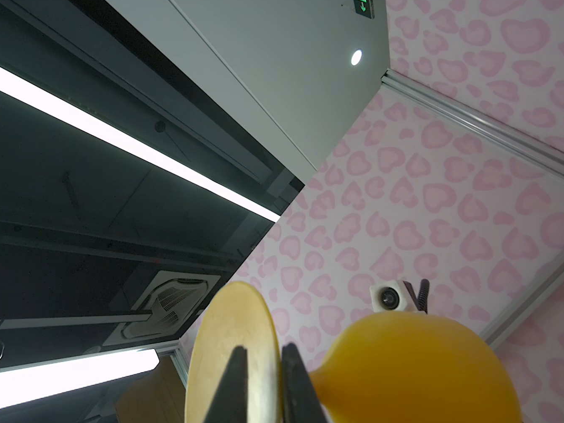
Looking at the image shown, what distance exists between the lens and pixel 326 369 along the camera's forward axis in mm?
114

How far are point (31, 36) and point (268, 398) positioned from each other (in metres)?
2.254

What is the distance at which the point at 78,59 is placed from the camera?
66.82 inches

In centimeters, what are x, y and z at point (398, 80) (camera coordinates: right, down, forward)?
(32.2, -34.2, 80.1)

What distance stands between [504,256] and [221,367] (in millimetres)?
737

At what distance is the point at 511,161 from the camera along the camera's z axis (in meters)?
0.682

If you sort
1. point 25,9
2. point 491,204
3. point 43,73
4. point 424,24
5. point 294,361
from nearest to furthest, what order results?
1. point 294,361
2. point 424,24
3. point 491,204
4. point 25,9
5. point 43,73

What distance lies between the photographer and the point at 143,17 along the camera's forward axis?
1272 mm

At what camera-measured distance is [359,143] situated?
33.34 inches

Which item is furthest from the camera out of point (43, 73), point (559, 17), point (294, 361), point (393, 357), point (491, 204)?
point (43, 73)

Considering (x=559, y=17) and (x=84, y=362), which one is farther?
(x=84, y=362)

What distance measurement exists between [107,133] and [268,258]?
3.837 feet

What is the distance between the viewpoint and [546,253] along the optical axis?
62.6 cm

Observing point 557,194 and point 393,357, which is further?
point 557,194

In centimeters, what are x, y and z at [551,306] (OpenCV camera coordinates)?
(53.2, 17.5, 60.9)

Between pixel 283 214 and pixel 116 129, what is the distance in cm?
113.6

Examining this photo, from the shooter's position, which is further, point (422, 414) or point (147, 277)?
point (147, 277)

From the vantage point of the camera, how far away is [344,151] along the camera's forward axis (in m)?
0.861

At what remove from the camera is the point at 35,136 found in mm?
1864

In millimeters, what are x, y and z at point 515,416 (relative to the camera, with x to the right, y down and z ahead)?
(81, 67, 107)

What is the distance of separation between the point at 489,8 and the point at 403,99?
326mm

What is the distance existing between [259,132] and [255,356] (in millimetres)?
2254

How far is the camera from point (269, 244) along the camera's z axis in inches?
35.57
